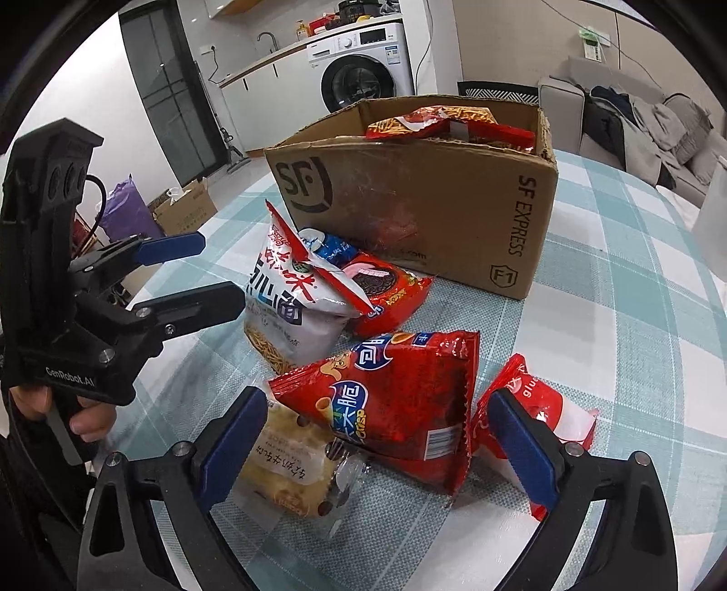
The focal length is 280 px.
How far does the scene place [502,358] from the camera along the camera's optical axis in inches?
6.46

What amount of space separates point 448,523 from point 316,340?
0.395 feet

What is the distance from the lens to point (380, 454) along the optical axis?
11.3cm

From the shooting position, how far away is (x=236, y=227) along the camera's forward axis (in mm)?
344

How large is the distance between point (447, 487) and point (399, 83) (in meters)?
1.758

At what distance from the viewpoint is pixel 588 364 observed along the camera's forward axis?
14.6 centimetres

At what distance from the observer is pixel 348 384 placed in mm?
118

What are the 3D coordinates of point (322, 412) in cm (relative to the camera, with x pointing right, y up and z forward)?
(-2.4, -4.3, 11.6)

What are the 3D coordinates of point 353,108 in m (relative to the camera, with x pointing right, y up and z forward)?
(-0.026, 0.235, 0.253)

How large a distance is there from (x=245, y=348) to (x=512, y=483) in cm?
20.8

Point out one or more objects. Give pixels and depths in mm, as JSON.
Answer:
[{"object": "bread pack", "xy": [291, 464], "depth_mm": 126}, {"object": "red-white packet", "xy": [545, 409], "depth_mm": 114}, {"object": "red crisp bag", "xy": [400, 400], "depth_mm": 105}]

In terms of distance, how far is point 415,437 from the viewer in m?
0.102

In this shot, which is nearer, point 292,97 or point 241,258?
point 241,258

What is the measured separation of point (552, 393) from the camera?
4.64 inches

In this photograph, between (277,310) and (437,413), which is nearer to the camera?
(437,413)

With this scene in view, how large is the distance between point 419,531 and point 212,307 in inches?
6.13

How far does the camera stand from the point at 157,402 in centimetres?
18.6

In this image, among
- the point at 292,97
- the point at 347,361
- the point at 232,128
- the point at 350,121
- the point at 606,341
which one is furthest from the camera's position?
the point at 232,128
